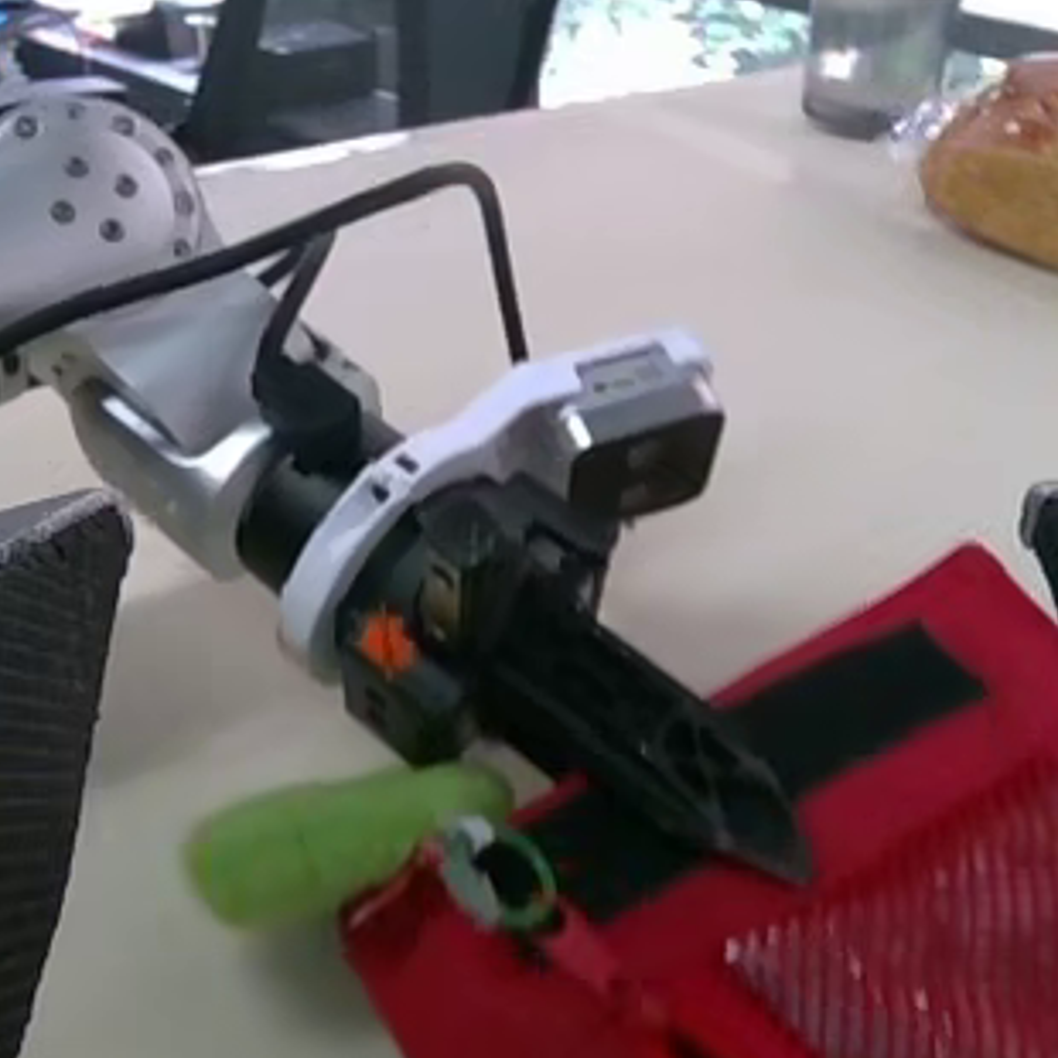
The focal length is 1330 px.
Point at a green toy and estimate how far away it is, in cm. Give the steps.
Pixel: (281, 854)
Edges: (189, 875), (510, 811)
Size in the image = √((510 - 189)² + (875 - 811)²) = 327 px
Real size ≈ 6.7 cm
Distance from the camera = focal length × real size / size in the image = 1330 × 6.7 / 327 = 27.3 cm
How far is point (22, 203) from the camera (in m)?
0.299
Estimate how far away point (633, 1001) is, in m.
0.239
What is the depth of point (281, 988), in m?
0.268
